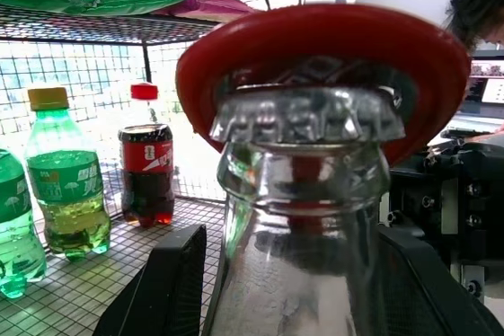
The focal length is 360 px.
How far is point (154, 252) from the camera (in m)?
0.08
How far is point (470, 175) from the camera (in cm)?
12.5
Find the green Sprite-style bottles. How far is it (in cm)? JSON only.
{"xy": [66, 181], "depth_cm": 30.9}
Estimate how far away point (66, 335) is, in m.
0.26
